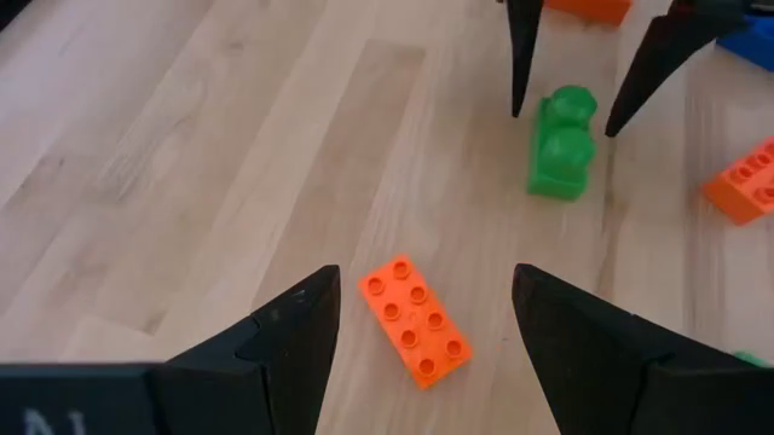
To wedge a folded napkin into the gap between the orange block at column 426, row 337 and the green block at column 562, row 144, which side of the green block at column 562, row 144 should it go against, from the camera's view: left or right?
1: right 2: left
2
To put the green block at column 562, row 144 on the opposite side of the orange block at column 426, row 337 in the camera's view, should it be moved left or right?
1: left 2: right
1
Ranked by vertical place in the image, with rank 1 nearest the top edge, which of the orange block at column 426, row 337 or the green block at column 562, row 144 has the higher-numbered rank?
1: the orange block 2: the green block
1
